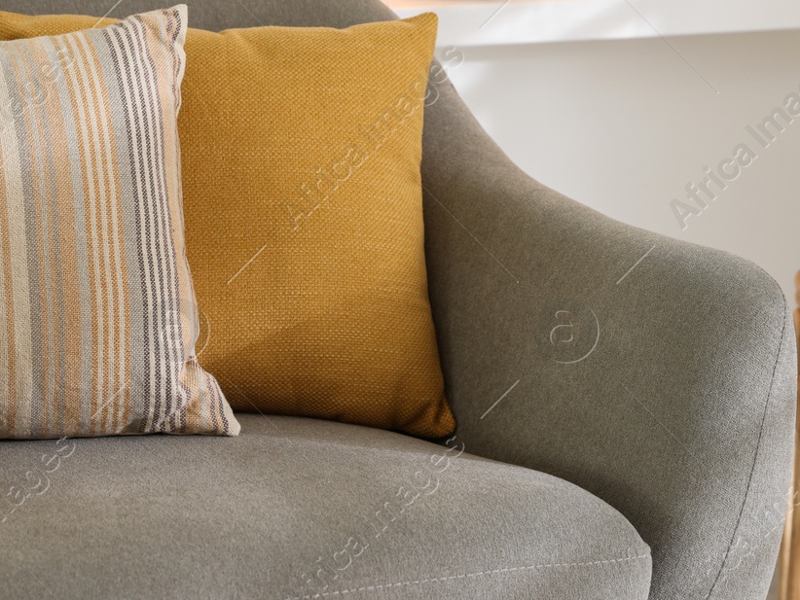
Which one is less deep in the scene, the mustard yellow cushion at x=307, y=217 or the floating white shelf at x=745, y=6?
Looks like the mustard yellow cushion.
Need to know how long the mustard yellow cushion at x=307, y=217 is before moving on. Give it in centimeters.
It's 41.7 cm long.
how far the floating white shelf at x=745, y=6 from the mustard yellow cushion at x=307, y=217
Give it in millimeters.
Roughly 843 mm.
